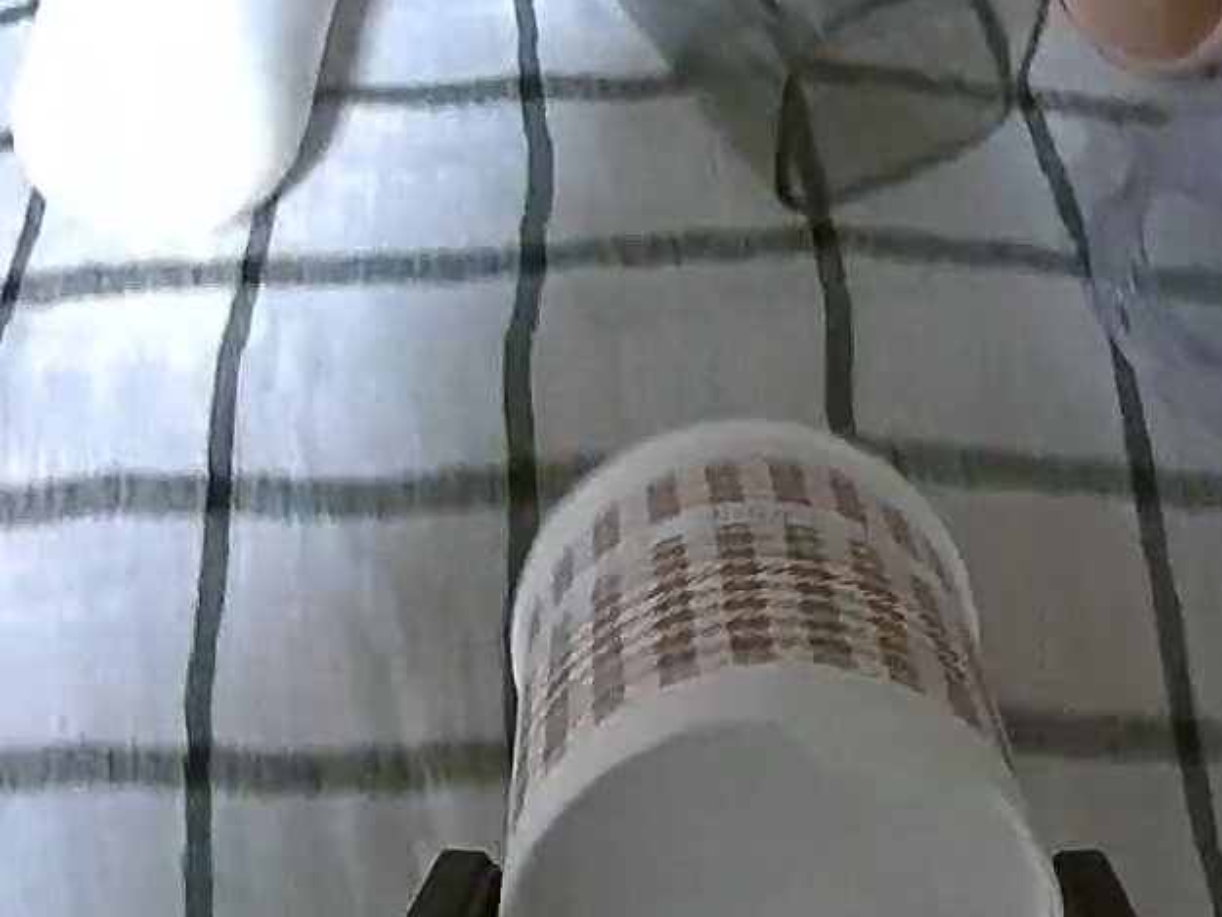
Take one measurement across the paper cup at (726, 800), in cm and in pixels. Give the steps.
Actual size ≈ 4.1 cm
Edge pixels: (513, 791), (1023, 814)
Size in the image = √((1023 - 513)² + (814 - 791)²) = 511 px
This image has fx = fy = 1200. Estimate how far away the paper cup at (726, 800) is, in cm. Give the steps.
Depth = focal length × actual size / size in the image = 1200 × 4.1 / 511 = 9.6 cm
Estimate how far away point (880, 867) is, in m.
0.092
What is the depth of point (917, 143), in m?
0.260
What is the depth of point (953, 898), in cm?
9.3
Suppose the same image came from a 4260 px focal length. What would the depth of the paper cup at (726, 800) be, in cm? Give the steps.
Depth = focal length × actual size / size in the image = 4260 × 4.1 / 511 = 34.2 cm
